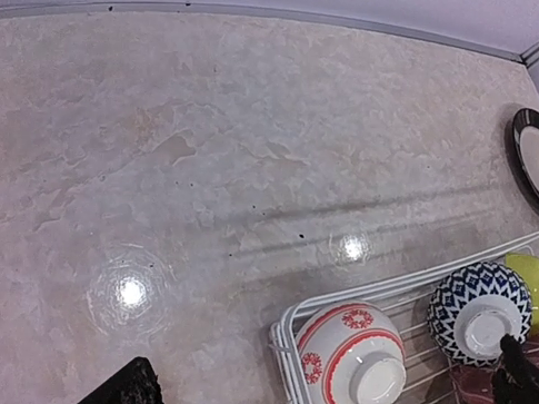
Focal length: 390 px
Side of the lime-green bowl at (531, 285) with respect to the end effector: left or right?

Right!

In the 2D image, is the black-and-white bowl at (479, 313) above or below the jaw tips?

Above.

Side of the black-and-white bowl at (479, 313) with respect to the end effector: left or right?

Right!

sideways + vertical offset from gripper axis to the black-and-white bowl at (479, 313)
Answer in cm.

Right 15.1 cm, down 16.8 cm.

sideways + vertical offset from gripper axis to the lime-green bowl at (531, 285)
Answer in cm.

Right 23.7 cm, down 18.1 cm.

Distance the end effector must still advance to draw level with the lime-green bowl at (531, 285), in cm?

Roughly 23.2 cm.

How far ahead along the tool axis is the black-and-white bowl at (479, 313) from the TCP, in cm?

Approx. 18.5 cm.

